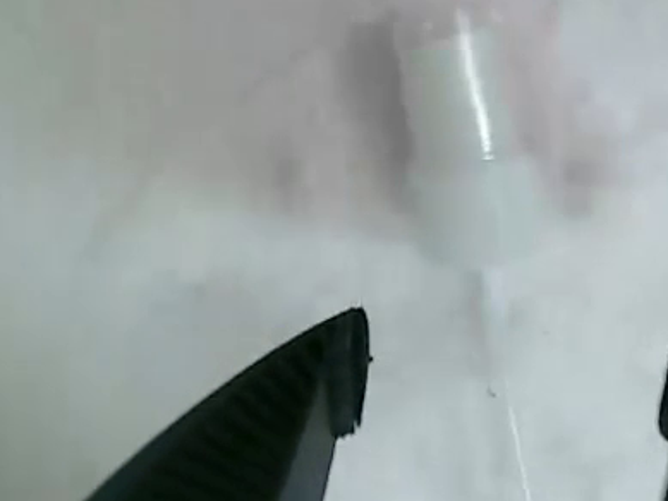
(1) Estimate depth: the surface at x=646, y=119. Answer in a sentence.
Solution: The image puts the surface at x=646, y=119 at a depth of 138 mm.
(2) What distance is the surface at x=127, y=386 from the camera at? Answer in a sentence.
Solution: Looking through the camera, the surface at x=127, y=386 is about 161 mm away.
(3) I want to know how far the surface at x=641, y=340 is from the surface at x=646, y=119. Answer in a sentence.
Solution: Measured point to point, the surface at x=641, y=340 and the surface at x=646, y=119 are 44 mm apart.
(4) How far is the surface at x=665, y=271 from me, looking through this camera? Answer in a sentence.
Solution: The camera sees the surface at x=665, y=271 at a depth of 146 mm.
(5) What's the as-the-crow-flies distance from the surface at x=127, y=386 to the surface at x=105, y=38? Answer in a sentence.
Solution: Measured point to point, the surface at x=127, y=386 and the surface at x=105, y=38 are 68 mm apart.
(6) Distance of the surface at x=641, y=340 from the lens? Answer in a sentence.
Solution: The surface at x=641, y=340 is at a depth of 151 mm.
